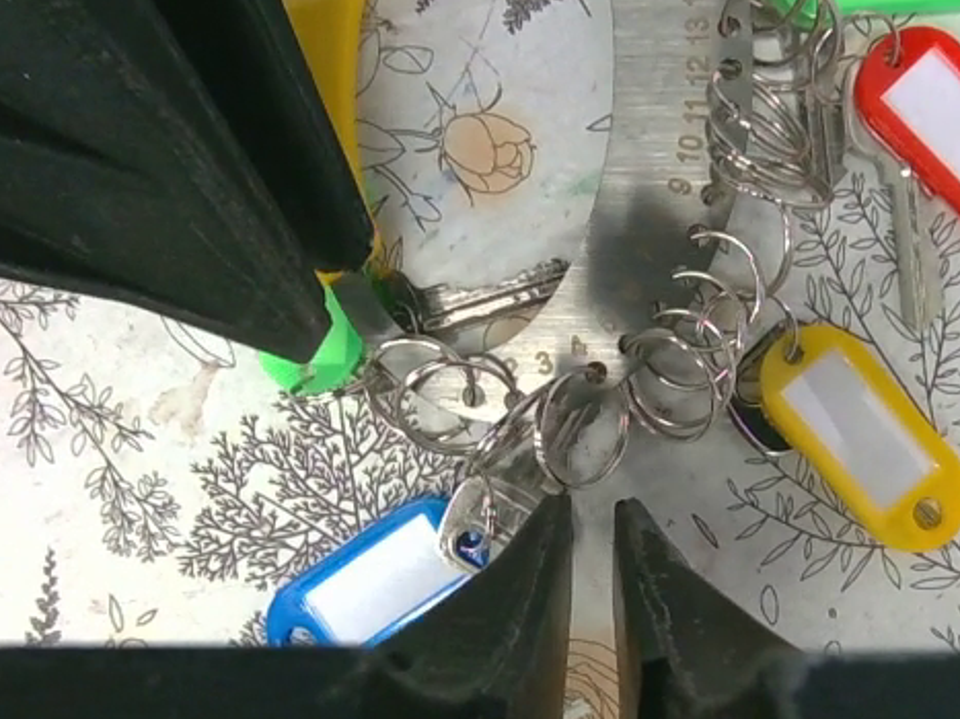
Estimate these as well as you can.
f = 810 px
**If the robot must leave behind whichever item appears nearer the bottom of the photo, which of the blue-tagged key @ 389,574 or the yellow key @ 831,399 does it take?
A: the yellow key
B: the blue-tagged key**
A

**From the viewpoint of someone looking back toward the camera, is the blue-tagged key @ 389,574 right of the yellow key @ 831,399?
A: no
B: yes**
B

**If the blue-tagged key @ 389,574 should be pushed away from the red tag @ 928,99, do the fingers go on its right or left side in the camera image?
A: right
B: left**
A

